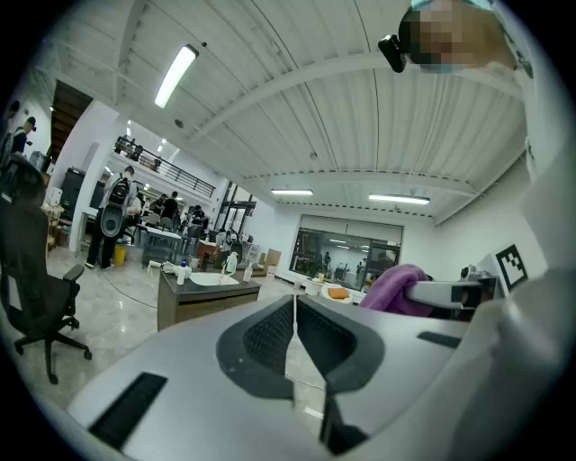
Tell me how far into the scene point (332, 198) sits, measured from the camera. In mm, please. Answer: Approx. 3921 mm.
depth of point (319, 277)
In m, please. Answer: Approx. 3.845 m.
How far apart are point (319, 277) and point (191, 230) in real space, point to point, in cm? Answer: Approx. 383.9 cm.
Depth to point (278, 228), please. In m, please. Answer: Approx. 5.259 m.
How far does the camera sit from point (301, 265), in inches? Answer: Approx. 190.9 in.
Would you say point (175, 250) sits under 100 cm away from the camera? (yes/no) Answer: No.
